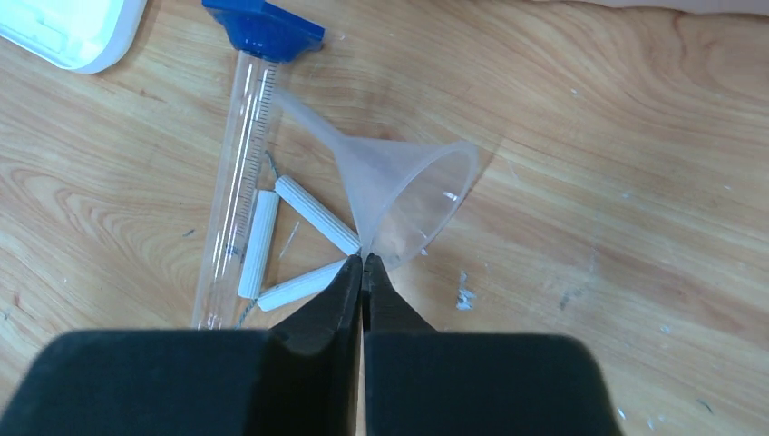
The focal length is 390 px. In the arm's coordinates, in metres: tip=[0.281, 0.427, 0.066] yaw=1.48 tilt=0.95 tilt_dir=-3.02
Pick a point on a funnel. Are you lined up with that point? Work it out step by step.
Funnel: at (409, 213)
Spot straight below the gripper: (393, 260)
Error right in the picture ≈ 0.009 m
Error up in the picture ≈ 0.022 m
Picture right, in the arm's axes = (cos(yaw), sin(yaw)) = (cos(1.48), sin(1.48)) = (0.091, 0.996)
Picture up, in the arm's axes = (-sin(yaw), cos(yaw)) = (-0.996, 0.091)
Move = error right · picture right + error up · picture up = 0.009 · (0.091, 0.996) + 0.022 · (-0.996, 0.091) = (-0.021, 0.011) m
New position = tip + move = (0.281, 0.427) + (-0.021, 0.011) = (0.260, 0.438) m
Distance to move = √((-0.021)² + 0.011²) = 0.024 m
Lined up (within 0.02 m)? 0.024 ≥ 0.02, so no
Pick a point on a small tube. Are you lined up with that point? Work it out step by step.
Small tube: at (263, 226)
Spot straight below the gripper: (393, 260)
Error right in the picture ≈ -0.066 m
Error up in the picture ≈ 0.016 m
Picture right, in the arm's axes = (cos(yaw), sin(yaw)) = (cos(1.48), sin(1.48)) = (0.091, 0.996)
Picture up, in the arm's axes = (-sin(yaw), cos(yaw)) = (-0.996, 0.091)
Move = error right · picture right + error up · picture up = -0.066 · (0.091, 0.996) + 0.016 · (-0.996, 0.091) = (-0.022, -0.064) m
New position = tip + move = (0.281, 0.427) + (-0.022, -0.064) = (0.259, 0.363) m
Distance to move = √((-0.022)² + (-0.064)²) = 0.068 m
Lined up (within 0.02 m)? 0.068 ≥ 0.02, so no
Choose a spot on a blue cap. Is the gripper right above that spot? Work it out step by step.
Blue cap: at (267, 32)
Spot straight below the gripper: (393, 260)
Error right in the picture ≈ -0.044 m
Error up in the picture ≈ 0.098 m
Picture right, in the arm's axes = (cos(yaw), sin(yaw)) = (cos(1.48), sin(1.48)) = (0.091, 0.996)
Picture up, in the arm's axes = (-sin(yaw), cos(yaw)) = (-0.996, 0.091)
Move = error right · picture right + error up · picture up = -0.044 · (0.091, 0.996) + 0.098 · (-0.996, 0.091) = (-0.102, -0.035) m
New position = tip + move = (0.281, 0.427) + (-0.102, -0.035) = (0.179, 0.392) m
Distance to move = √((-0.102)² + (-0.035)²) = 0.108 m
Lined up (within 0.02 m)? 0.108 ≥ 0.02, so no
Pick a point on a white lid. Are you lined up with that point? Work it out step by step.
White lid: at (75, 32)
Spot straight below the gripper: (393, 260)
Error right in the picture ≈ -0.198 m
Error up in the picture ≈ 0.136 m
Picture right, in the arm's axes = (cos(yaw), sin(yaw)) = (cos(1.48), sin(1.48)) = (0.091, 0.996)
Picture up, in the arm's axes = (-sin(yaw), cos(yaw)) = (-0.996, 0.091)
Move = error right · picture right + error up · picture up = -0.198 · (0.091, 0.996) + 0.136 · (-0.996, 0.091) = (-0.153, -0.185) m
New position = tip + move = (0.281, 0.427) + (-0.153, -0.185) = (0.128, 0.242) m
Distance to move = √((-0.153)² + (-0.185)²) = 0.240 m
Lined up (within 0.02 m)? 0.240 ≥ 0.02, so no
